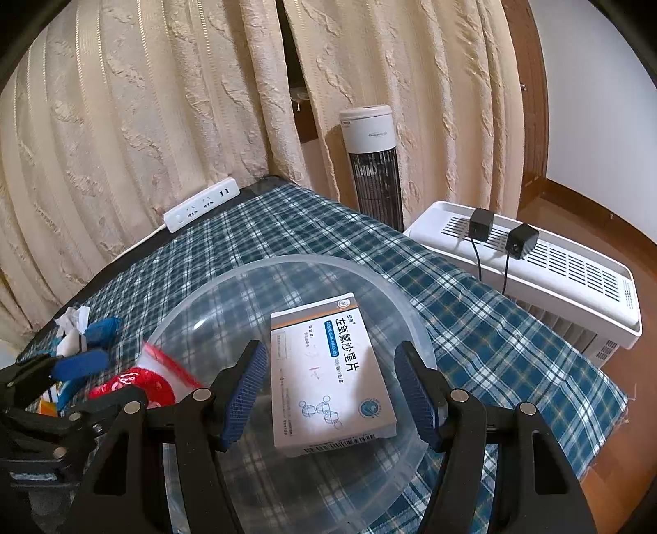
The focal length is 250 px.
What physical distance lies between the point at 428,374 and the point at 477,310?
0.111 m

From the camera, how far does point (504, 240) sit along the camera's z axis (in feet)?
1.283

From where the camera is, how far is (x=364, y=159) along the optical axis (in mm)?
519

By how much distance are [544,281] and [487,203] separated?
0.663 metres

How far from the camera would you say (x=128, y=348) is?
8.74 inches

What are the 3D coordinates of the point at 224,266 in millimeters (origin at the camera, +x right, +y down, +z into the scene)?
(-130, -15, 296)

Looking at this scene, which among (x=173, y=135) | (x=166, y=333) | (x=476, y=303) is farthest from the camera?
(x=173, y=135)

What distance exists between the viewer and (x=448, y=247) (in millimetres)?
429

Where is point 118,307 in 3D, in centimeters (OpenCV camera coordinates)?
(-34.3, 4.8, 30.3)

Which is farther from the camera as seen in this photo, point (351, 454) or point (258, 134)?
point (258, 134)

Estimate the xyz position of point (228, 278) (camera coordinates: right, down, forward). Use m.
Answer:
(-0.093, 0.000, 0.221)

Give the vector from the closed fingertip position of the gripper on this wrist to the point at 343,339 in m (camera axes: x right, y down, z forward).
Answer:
(0.007, 0.000, 0.019)

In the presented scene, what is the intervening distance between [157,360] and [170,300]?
15.2 cm

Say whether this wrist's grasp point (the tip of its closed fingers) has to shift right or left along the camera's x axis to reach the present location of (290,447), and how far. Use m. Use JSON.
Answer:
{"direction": "left", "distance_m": 0.020}

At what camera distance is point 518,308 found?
152mm

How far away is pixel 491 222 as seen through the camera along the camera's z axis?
40.0cm

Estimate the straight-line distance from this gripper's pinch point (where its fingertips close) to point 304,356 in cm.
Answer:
2.4

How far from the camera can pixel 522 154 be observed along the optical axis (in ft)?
2.498

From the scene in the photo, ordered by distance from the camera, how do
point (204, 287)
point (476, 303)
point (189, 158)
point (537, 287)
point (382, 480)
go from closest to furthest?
point (382, 480) < point (476, 303) < point (204, 287) < point (537, 287) < point (189, 158)

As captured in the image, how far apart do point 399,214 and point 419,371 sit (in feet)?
1.990

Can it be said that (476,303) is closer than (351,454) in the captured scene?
No

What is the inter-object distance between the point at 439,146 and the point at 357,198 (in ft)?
1.119

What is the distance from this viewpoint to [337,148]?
538 mm

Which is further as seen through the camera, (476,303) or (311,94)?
(311,94)

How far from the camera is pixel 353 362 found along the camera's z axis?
0.135 metres

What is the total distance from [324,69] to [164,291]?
1.920ft

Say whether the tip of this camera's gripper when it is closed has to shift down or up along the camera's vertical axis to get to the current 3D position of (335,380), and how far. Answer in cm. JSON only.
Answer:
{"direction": "down", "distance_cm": 1.8}
